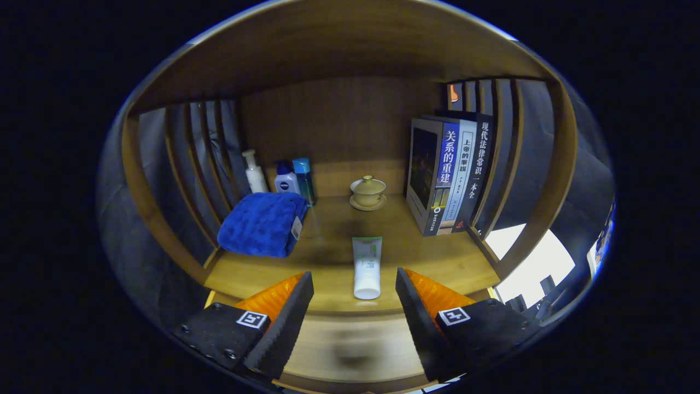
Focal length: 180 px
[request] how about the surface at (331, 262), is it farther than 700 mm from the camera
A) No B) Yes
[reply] A
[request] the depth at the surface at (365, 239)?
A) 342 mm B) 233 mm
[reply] A
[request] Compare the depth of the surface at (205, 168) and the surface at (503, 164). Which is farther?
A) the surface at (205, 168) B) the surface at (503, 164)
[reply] A
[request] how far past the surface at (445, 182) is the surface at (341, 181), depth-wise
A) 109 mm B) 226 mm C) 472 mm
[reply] B
